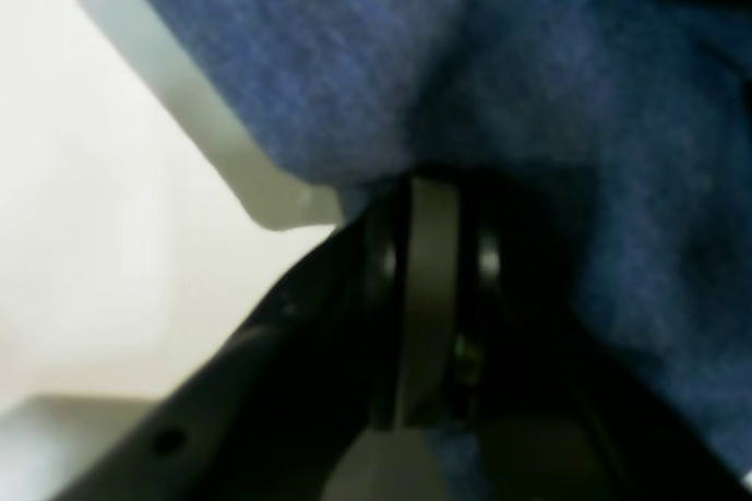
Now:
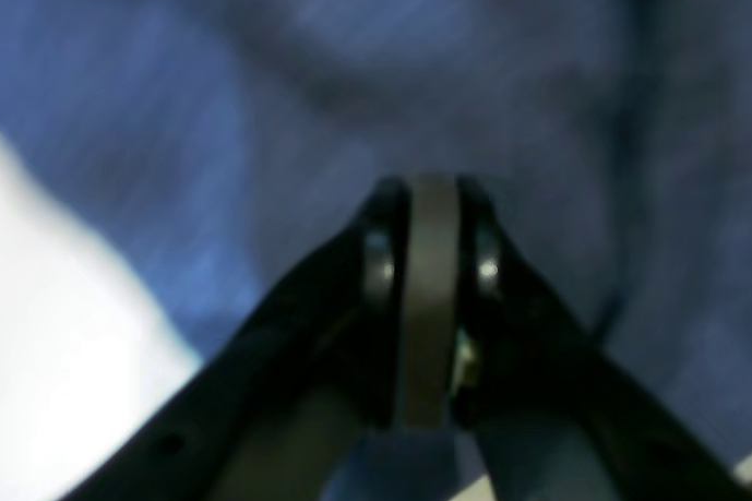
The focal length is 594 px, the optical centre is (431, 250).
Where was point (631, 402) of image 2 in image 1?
on the gripper
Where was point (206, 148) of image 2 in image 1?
out of view
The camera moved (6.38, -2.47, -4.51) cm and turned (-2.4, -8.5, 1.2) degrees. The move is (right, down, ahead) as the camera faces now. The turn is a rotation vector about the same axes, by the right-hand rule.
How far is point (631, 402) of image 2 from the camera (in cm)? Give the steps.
Same point in image 1: it moves with the camera, so can't triangulate
Estimated depth ≈ 6.9 cm
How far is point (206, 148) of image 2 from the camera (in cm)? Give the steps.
Same point in image 1: out of view, so can't triangulate
Estimated depth ≈ 13.3 cm
